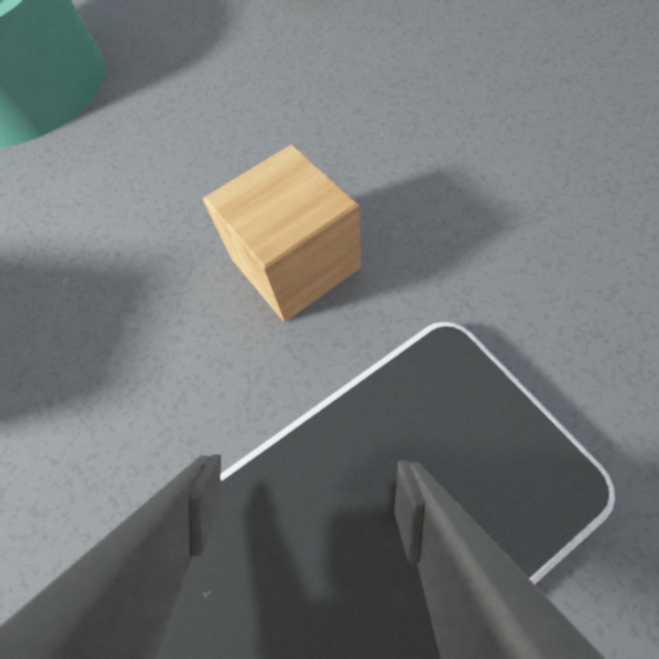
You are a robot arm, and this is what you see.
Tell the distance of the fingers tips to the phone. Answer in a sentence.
The gap between the jaw tips and the phone is about 22 mm.
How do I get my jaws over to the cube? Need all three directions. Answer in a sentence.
The fingertips will meet the cube after a gripper-frame move of 7 mm left, 63 mm up and 36 mm forward.
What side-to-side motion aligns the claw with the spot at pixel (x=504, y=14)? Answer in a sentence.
For the fingers to line up with the spot at pixel (x=504, y=14), the hand should shift 99 mm right.
